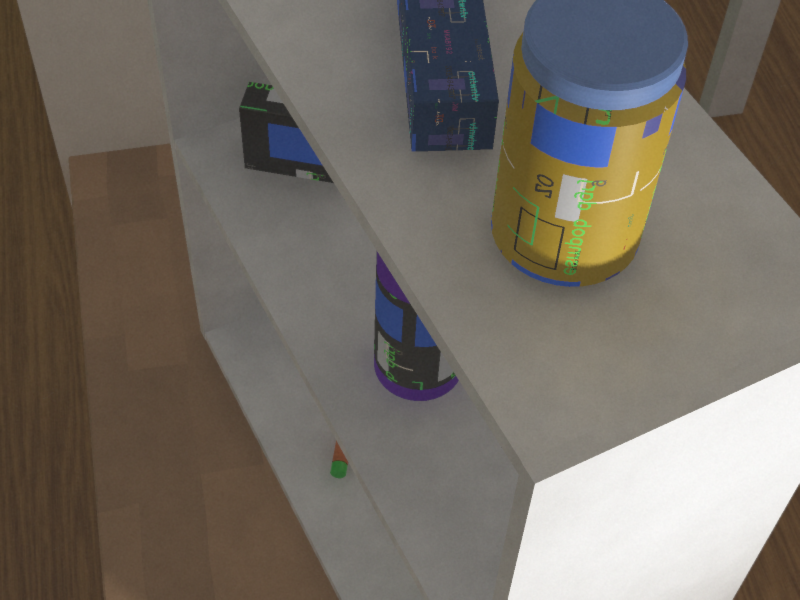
[request] Distance from the jar located at 586,135 to point 219,261? Measure in feet. No need to be exact. Just the number.
[reply] 2
[request] How far are point 155,102 and point 78,432 from each other? Measure in feet. No need to be exact. Just the number.
[reply] 3
[request] How far are point 438,387 and point 270,53 from each other? Measure in feet. No need to be exact. Just the number.
[reply] 1
[request] If I'm looking through this camera, how far away is the jar located at 586,135? Measure in feet. No need to be exact. Just the number.
[reply] 2
[request] At what distance from the camera does point 78,432 appear? Measure in feet. No need to be exact. Just the number.
[reply] 7
